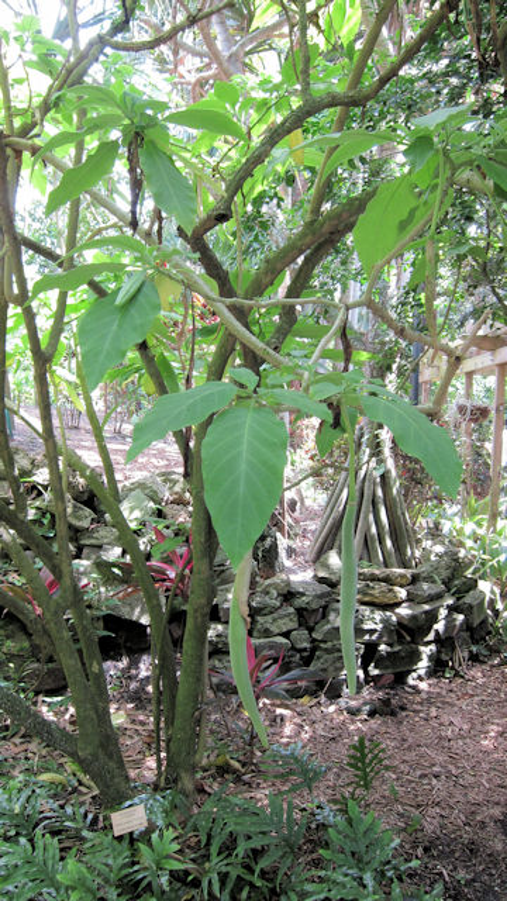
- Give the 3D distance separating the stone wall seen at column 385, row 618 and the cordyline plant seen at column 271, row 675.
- I get 133.5 cm.
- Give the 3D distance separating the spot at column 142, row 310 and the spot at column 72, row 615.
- I get 118.1 cm.
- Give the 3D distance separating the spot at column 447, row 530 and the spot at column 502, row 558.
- I get 72.9 cm.
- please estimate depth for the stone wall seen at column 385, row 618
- The depth is 428.2 cm.
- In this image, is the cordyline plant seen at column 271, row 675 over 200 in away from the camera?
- no
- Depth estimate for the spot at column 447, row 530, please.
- 579.8 cm from the camera.
